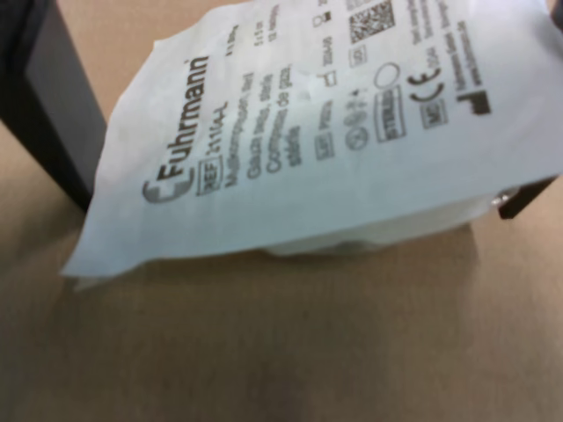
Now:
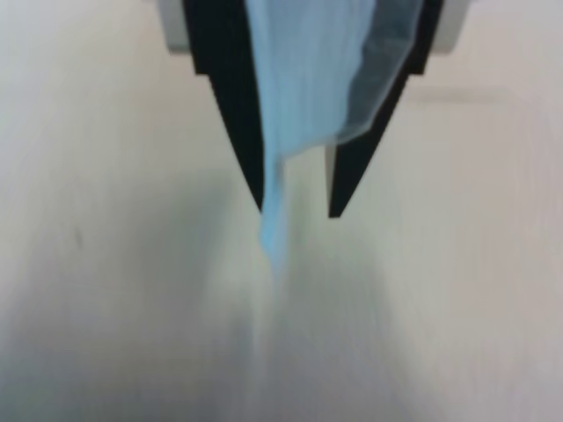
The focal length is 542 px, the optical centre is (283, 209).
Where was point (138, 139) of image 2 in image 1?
out of view
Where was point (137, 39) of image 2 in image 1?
out of view
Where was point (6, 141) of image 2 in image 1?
out of view
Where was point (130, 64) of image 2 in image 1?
out of view
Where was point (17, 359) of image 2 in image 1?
out of view
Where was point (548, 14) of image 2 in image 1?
out of view
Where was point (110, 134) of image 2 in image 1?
out of view
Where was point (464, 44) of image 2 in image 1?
out of view
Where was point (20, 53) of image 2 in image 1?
out of view
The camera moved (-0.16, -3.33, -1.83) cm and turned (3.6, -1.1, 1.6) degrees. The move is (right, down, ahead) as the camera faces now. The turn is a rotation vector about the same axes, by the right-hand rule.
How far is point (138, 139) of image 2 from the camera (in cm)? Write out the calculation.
In image 1: out of view, so can't triangulate
Depth ≈ 16.6 cm
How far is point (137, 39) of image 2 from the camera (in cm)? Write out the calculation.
In image 1: out of view, so can't triangulate
Depth ≈ 19.5 cm
